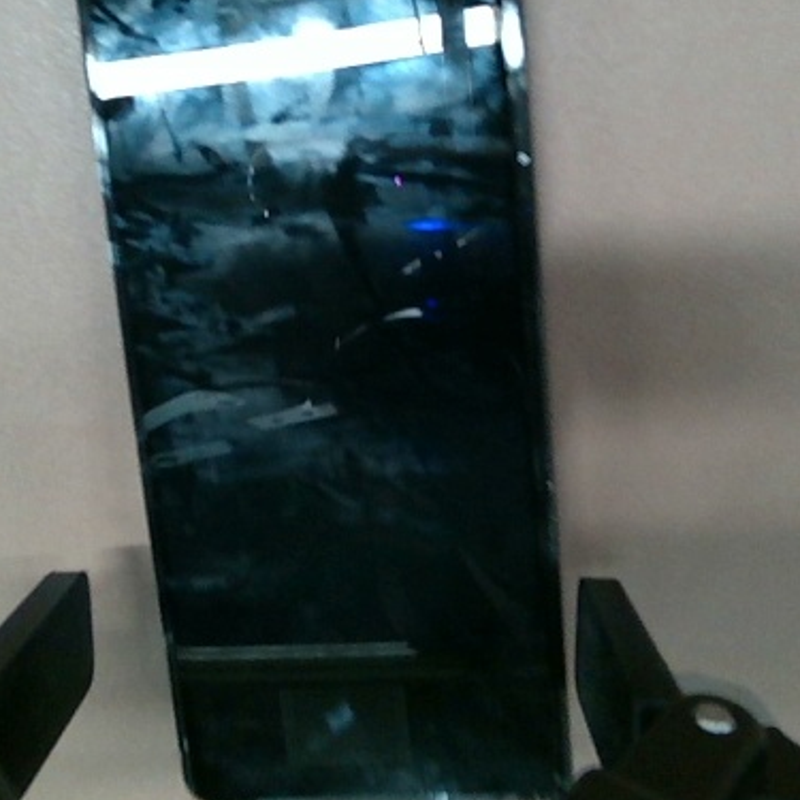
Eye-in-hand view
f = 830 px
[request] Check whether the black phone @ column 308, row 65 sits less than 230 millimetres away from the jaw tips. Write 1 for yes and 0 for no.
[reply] 1
